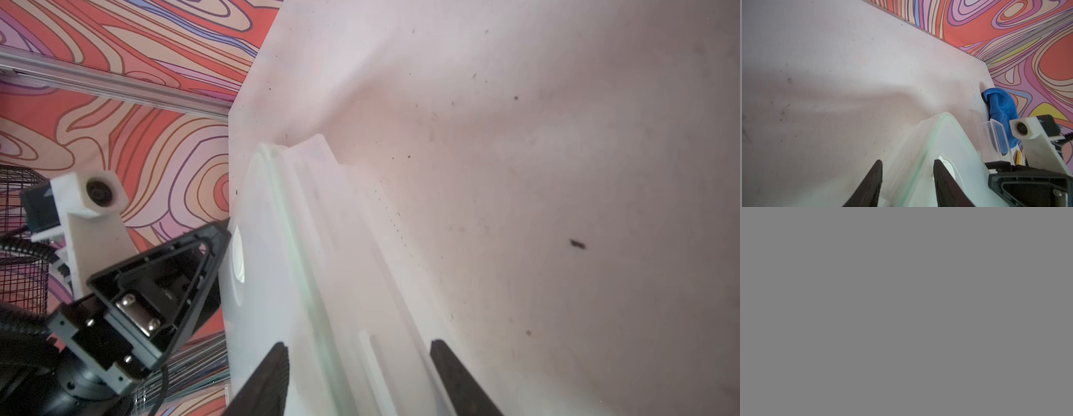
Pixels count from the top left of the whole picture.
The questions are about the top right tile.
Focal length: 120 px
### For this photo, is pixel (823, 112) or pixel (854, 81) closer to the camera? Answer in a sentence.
Pixel (823, 112) and pixel (854, 81) differ in depth, and the closer of them is pixel (823, 112).

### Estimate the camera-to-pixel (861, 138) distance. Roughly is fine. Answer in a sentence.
The distance between the lens and pixel (861, 138) is 6in.

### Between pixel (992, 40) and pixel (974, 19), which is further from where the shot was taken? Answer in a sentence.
Between pixel (974, 19) and pixel (992, 40), the greater distance from the camera belongs to pixel (992, 40).

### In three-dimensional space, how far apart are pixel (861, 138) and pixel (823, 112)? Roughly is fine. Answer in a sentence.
The estimated distance from pixel (823, 112) to pixel (861, 138) is 2in.

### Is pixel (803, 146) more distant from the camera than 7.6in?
no

